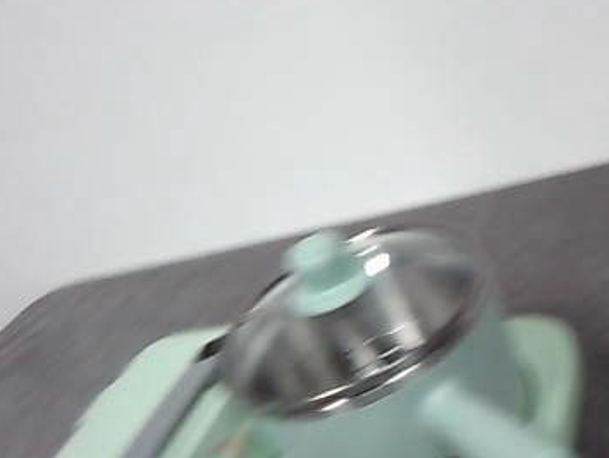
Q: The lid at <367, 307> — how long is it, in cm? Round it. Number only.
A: 15
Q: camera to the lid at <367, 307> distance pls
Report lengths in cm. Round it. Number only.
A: 42
